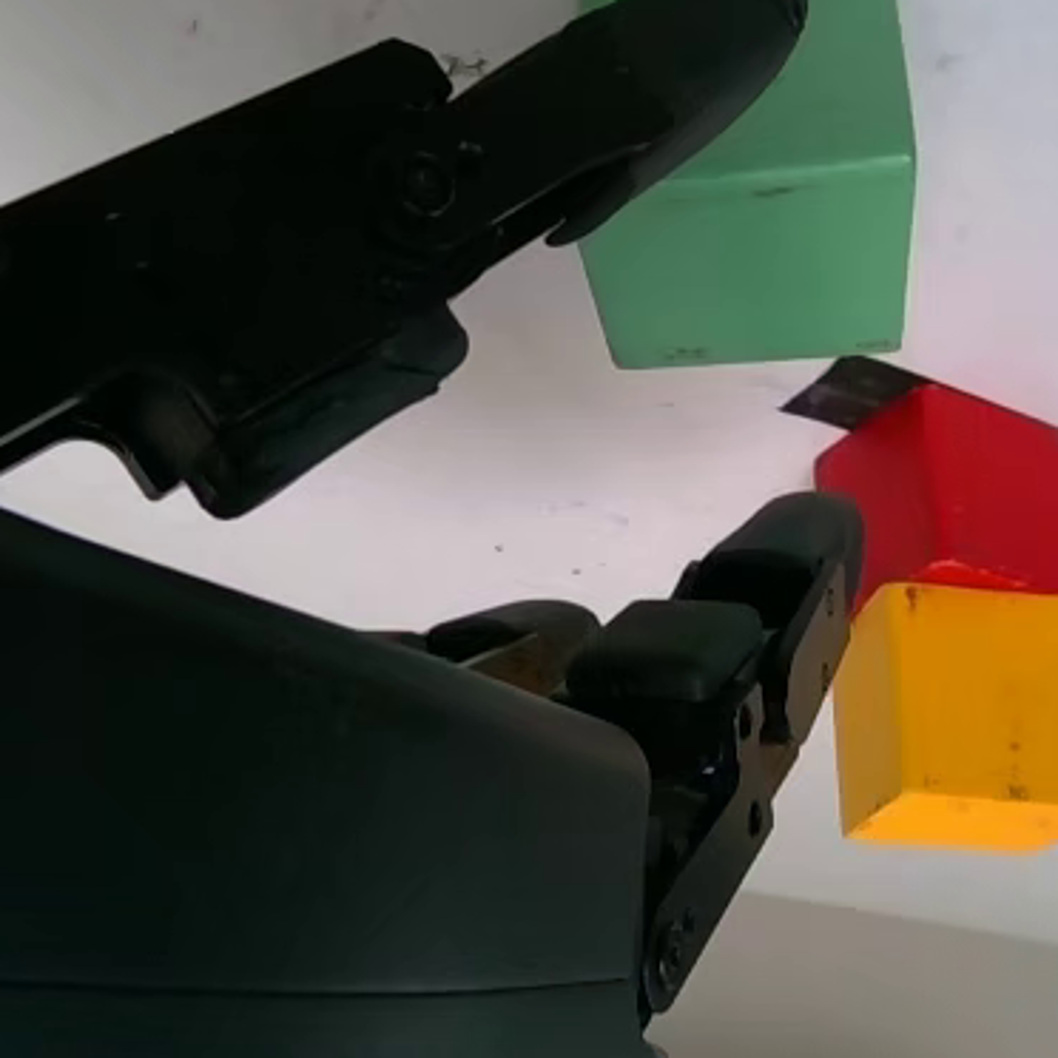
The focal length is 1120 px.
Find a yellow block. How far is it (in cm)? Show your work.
Position in the image: (971, 738)
Opposite edges: (975, 590), (975, 848)
Size in pixels = 848 − 590 = 258 px
Real size ≈ 5.9 cm
Distance = focal length × real size ÷ size in pixels = 1120 × 5.9 ÷ 258 = 25.6 cm
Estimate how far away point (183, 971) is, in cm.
6.1
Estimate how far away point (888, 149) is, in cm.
15.1
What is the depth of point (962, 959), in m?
1.182
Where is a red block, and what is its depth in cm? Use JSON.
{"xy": [957, 482], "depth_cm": 25.8}
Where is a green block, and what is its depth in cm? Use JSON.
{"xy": [769, 251], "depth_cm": 16.5}
